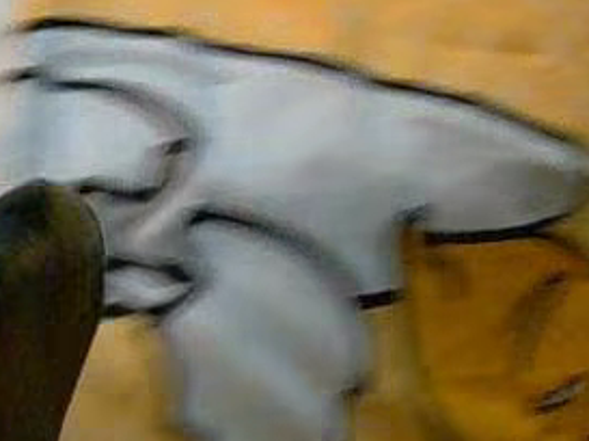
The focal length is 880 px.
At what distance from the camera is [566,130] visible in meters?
0.342

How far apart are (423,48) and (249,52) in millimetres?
69

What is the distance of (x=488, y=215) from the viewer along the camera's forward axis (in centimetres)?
33.5

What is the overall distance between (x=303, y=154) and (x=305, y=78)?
3.1 cm

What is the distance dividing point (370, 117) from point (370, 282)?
0.061m

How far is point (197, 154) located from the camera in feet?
1.013

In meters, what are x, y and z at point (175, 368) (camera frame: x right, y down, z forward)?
(-0.039, 0.049, 0.298)

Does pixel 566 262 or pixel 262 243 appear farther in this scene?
pixel 566 262

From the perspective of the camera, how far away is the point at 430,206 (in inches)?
12.86

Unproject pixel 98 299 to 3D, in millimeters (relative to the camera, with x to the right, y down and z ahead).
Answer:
(-25, 10, 111)

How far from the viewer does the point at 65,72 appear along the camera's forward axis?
31.8 cm

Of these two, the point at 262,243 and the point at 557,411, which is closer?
the point at 262,243

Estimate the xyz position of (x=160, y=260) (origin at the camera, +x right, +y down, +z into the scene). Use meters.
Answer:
(-0.045, 0.013, 0.298)

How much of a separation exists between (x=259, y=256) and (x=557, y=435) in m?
0.170

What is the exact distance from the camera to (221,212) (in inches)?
12.04

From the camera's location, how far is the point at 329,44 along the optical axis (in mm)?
332

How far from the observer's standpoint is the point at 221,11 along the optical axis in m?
0.337

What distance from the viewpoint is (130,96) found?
31.5 centimetres

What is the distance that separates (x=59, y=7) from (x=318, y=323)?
0.156m

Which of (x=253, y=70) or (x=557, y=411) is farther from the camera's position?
(x=557, y=411)

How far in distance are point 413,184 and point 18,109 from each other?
0.145 m
